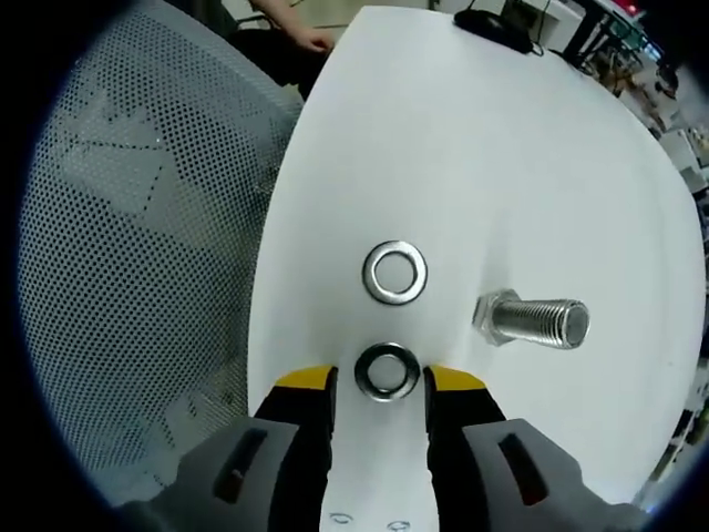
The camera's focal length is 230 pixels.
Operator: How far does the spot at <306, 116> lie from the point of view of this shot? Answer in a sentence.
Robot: Its depth is about 151 mm.
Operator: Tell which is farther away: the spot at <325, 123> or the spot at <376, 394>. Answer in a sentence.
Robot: The spot at <325, 123> is deeper.
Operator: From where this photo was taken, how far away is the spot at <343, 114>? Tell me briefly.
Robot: Depth: 150 mm.
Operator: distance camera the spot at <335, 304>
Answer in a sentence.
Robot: The camera is 132 mm from the spot at <335, 304>.
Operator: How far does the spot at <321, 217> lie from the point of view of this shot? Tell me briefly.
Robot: 139 mm.
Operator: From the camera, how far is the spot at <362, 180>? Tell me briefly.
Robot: Estimated at 142 mm.
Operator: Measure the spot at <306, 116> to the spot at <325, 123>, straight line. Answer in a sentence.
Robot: The distance is about 19 mm.
